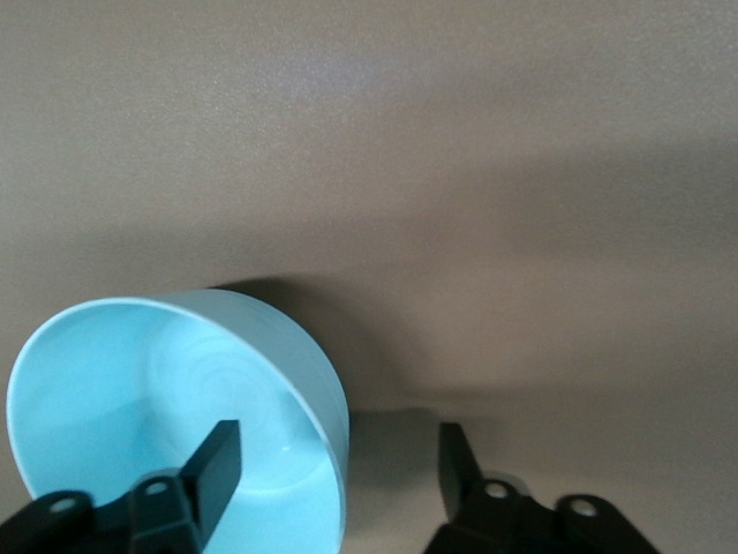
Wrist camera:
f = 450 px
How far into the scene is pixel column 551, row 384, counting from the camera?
6.0 in
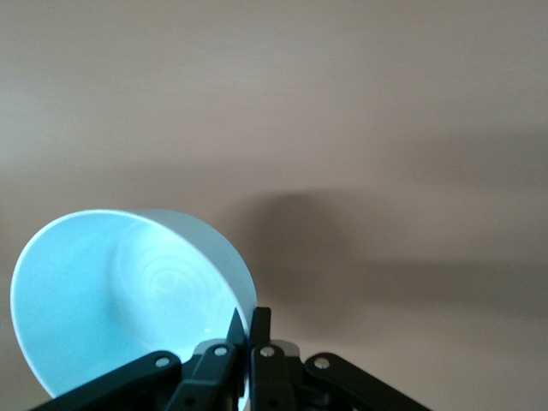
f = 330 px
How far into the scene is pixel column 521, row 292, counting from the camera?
7.8 in
